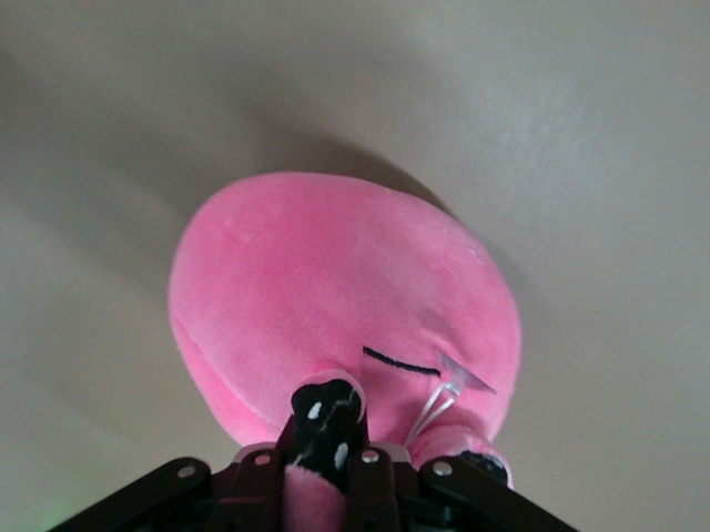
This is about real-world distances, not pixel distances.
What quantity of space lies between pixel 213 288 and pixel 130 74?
145 mm

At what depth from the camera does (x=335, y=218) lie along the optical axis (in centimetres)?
22.0

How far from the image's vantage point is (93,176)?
0.931 ft

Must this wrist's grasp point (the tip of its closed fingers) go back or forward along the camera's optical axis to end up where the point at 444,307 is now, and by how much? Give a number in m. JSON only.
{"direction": "forward", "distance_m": 0.036}

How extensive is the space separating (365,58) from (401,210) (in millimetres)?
87

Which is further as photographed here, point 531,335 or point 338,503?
point 531,335

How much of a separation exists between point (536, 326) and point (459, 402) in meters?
0.13

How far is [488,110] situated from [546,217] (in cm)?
7.4

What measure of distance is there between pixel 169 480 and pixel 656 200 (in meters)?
0.28

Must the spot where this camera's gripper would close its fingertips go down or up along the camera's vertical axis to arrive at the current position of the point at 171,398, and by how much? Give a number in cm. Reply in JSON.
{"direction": "down", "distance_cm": 4.9}

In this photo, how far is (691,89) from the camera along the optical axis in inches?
8.87

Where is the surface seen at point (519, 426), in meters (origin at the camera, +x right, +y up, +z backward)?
(0.124, -0.122, -0.327)

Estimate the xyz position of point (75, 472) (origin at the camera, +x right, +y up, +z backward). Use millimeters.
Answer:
(-270, -197, -408)

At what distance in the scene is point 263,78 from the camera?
0.25m

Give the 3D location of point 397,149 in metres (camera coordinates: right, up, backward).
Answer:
(0.024, 0.071, -0.255)

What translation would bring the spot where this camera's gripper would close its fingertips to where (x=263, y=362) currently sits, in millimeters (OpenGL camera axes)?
(-30, 18, -22)

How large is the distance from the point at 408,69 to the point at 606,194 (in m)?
0.14

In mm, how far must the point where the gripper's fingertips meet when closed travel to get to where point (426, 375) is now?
44

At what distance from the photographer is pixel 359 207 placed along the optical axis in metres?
0.23

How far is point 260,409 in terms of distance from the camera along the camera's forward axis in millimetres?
180

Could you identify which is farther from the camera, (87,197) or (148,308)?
(148,308)

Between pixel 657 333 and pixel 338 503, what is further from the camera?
pixel 657 333

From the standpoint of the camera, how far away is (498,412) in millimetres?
204

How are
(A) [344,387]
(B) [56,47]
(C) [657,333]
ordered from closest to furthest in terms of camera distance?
1. (A) [344,387]
2. (B) [56,47]
3. (C) [657,333]

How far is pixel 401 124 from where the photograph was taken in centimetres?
24.9

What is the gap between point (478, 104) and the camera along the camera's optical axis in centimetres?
24.0

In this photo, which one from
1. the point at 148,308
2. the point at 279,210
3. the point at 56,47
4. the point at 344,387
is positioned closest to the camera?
the point at 344,387
